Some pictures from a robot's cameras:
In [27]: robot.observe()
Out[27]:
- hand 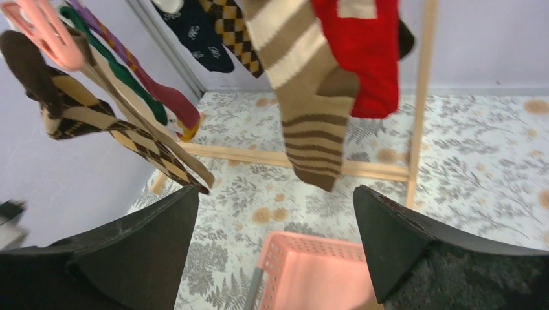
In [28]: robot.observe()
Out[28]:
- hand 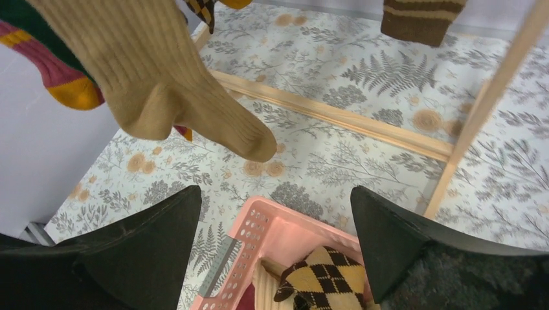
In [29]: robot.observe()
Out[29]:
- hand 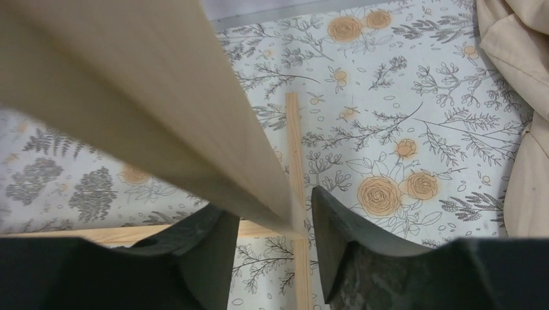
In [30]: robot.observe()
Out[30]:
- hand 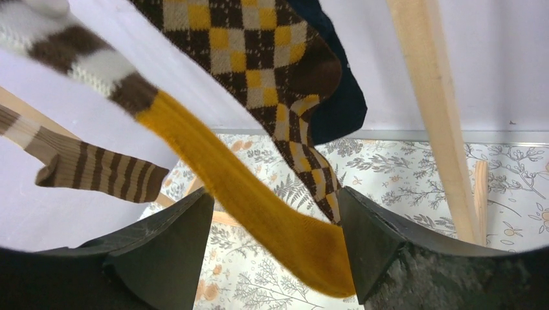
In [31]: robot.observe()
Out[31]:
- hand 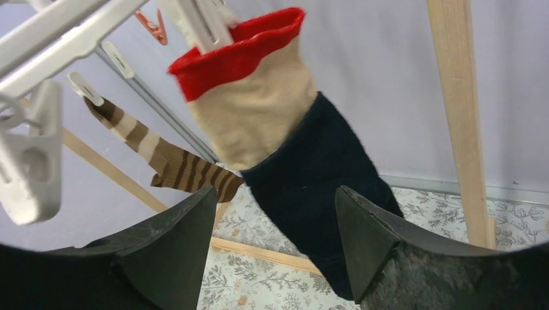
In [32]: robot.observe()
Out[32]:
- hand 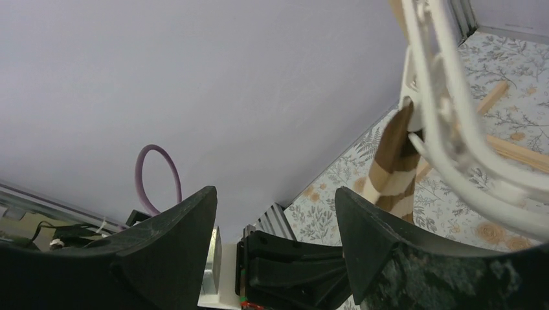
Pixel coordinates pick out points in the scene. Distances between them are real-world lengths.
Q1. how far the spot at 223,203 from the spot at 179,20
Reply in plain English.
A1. From the spot at 223,203 to the spot at 179,20 it is 49 cm.

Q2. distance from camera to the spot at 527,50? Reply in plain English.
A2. In camera coordinates, the spot at 527,50 has a depth of 59 cm.

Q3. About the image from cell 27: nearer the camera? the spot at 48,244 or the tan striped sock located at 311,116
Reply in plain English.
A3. Of the tan striped sock located at 311,116 and the spot at 48,244, the one nearer the lens is the tan striped sock located at 311,116.

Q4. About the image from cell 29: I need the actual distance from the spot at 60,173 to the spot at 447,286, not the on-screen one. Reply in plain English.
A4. From the spot at 60,173 to the spot at 447,286 it is 41 cm.

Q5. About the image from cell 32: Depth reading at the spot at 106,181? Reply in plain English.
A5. The spot at 106,181 appears at a camera distance of 67 cm.

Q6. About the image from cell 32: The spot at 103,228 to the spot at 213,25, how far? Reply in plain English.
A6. The spot at 103,228 and the spot at 213,25 are 57 cm apart.

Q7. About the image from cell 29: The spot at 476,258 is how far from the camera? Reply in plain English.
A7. Measured from the camera, the spot at 476,258 is 3 cm away.

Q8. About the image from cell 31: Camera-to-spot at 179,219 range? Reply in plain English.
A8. From the lens, the spot at 179,219 is about 10 cm away.

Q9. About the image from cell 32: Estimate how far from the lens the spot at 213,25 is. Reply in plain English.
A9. The z-distance from the camera to the spot at 213,25 is 57 cm.

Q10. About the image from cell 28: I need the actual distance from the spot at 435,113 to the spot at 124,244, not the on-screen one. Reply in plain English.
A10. Between the spot at 435,113 and the spot at 124,244, the distance is 46 cm.

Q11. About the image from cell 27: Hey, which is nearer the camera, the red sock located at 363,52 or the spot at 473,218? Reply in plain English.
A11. Between the red sock located at 363,52 and the spot at 473,218, the one more in the foreground is the red sock located at 363,52.

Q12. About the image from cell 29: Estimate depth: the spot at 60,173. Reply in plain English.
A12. The estimated depth of the spot at 60,173 from the camera is 33 cm.

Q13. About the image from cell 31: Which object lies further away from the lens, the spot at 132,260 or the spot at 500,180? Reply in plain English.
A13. Between the spot at 132,260 and the spot at 500,180, the object deeper in the scene is the spot at 500,180.

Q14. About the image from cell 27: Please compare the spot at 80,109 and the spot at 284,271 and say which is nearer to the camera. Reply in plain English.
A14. Measured from the camera, the closer of the spot at 80,109 and the spot at 284,271 is the spot at 80,109.

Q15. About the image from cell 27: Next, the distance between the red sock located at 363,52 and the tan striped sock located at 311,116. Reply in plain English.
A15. The distance of the red sock located at 363,52 from the tan striped sock located at 311,116 is about 8 cm.

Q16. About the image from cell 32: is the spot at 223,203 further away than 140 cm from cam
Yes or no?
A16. No.

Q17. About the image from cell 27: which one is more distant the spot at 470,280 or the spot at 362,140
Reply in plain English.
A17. Checking the spot at 470,280 against the spot at 362,140, the farther from the camera turns out to be the spot at 362,140.

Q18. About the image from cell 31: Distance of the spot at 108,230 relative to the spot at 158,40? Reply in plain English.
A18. The direct distance between the spot at 158,40 and the spot at 108,230 works out to 54 cm.

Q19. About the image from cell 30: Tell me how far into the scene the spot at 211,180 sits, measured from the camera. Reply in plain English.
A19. The estimated depth of the spot at 211,180 from the camera is 12 cm.

